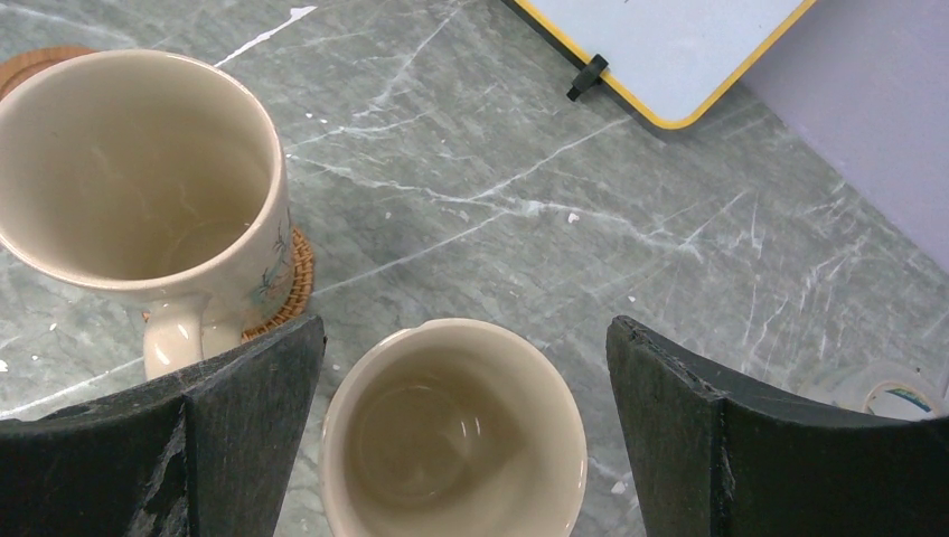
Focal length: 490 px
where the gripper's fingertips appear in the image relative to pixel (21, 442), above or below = above
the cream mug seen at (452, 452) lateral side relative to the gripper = left
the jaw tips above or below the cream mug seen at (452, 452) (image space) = above
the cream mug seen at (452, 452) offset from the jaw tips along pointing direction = 1.9 cm
